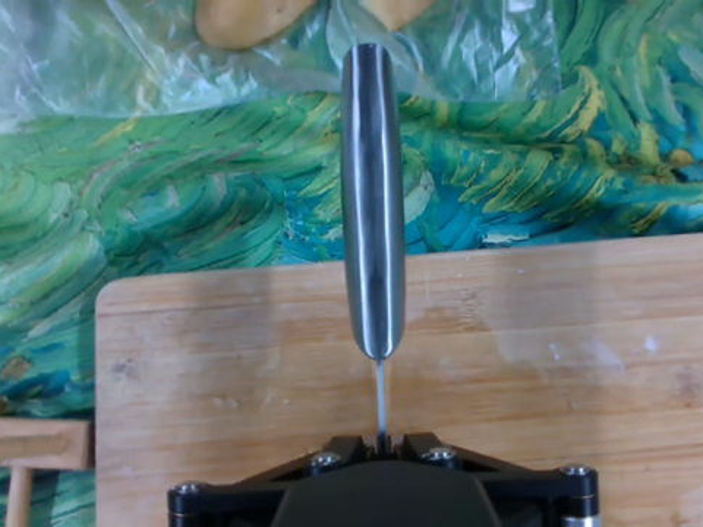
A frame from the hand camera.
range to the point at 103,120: 36.0 cm
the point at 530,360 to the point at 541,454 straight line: 3.6 cm
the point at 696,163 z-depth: 33.5 cm
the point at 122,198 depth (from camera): 34.5 cm
